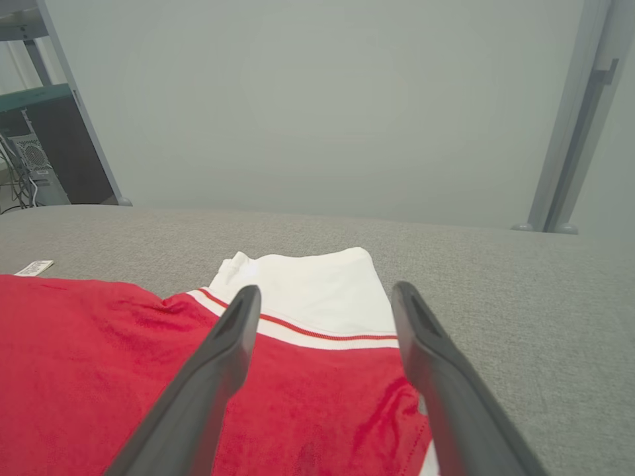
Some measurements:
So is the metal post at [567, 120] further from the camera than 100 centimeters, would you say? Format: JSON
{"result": false}
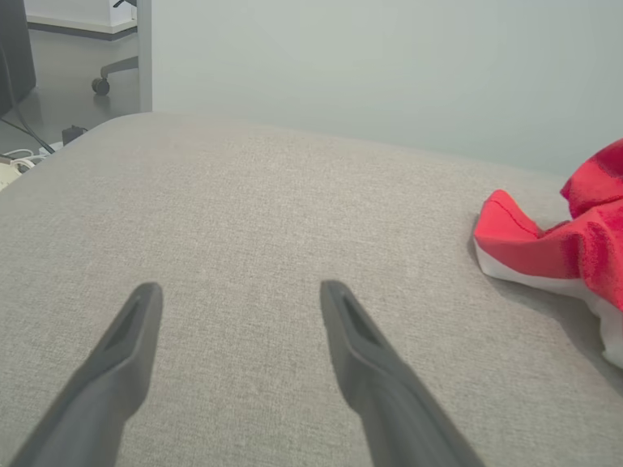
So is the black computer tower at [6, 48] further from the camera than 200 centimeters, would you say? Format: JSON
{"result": false}
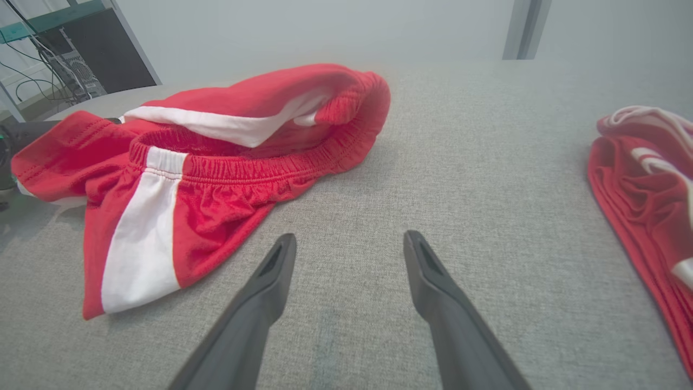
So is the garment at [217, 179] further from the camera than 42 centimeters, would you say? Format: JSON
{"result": false}
